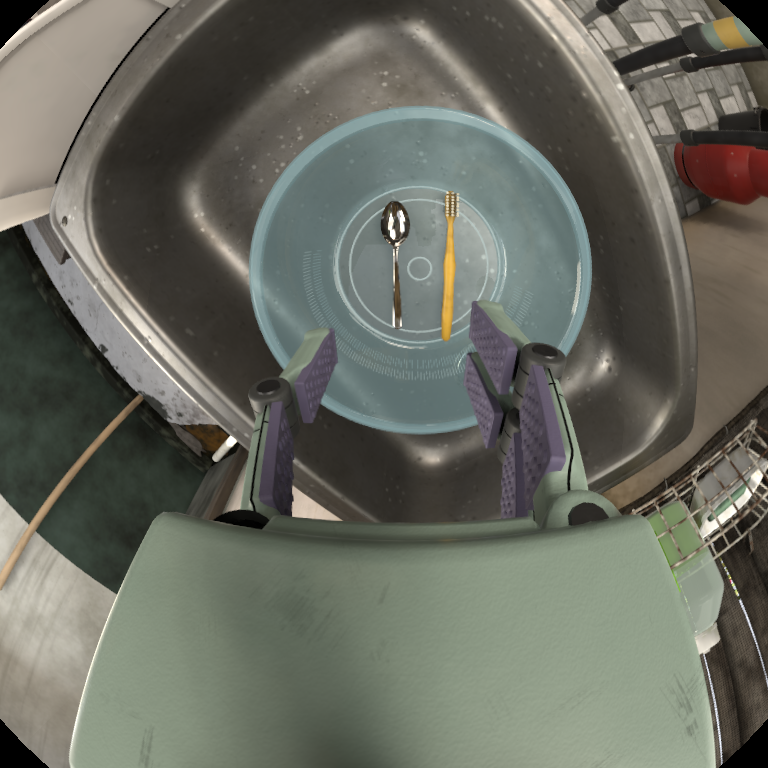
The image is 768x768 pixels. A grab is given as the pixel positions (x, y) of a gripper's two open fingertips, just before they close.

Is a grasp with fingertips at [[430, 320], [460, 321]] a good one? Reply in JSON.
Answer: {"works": false, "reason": "off_balance"}

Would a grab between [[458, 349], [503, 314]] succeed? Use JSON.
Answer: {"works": false, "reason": "misses"}

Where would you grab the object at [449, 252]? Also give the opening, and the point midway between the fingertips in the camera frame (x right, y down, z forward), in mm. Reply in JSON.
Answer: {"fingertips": [[432, 267], [464, 268]], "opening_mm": 34, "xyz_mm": [67, -121, 299]}

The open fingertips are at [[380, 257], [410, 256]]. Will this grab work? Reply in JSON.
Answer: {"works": true}

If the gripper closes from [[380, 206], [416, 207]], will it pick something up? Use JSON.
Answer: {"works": false, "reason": "off_balance"}

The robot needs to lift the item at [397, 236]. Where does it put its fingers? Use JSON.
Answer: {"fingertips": [[382, 266], [409, 267]]}

